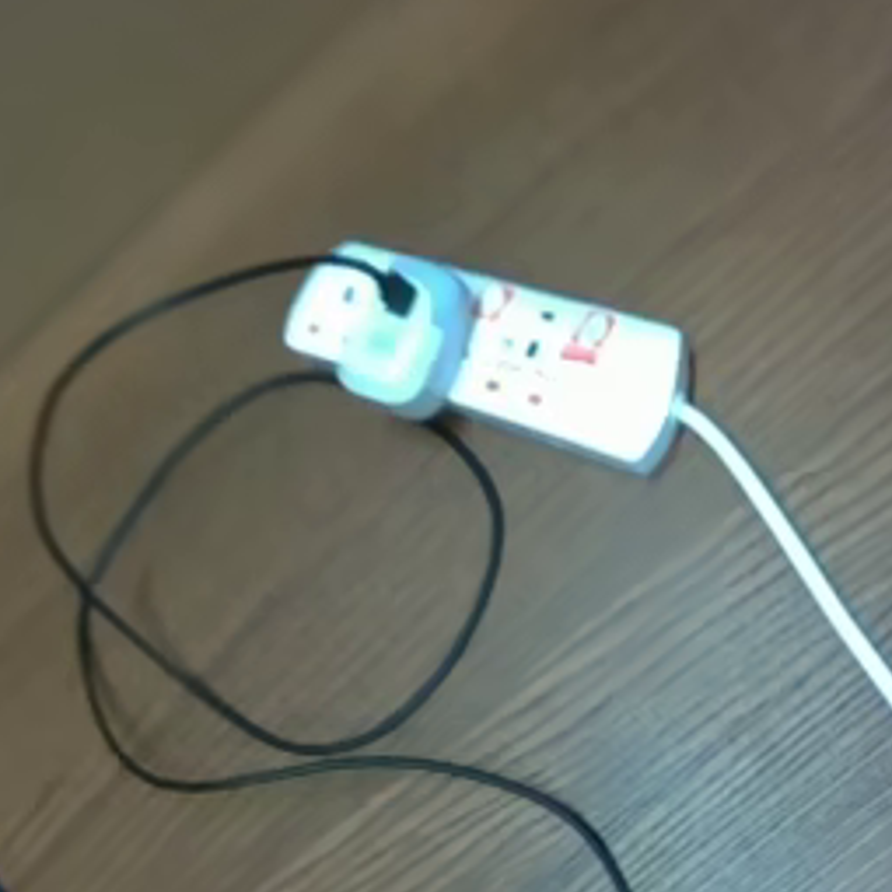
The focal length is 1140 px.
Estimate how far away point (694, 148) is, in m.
0.55
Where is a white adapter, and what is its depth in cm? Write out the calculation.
Location: (547, 365)
Edge pixels: (472, 412), (505, 280)
Size in the image = sqrt((505 - 472)^2 + (412 - 280)^2) = 136 px
Physical size: about 6.7 cm
Depth = focal length * physical size / size in the image = 1140 * 6.7 / 136 = 56.2 cm
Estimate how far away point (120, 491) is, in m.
0.65
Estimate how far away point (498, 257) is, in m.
0.58
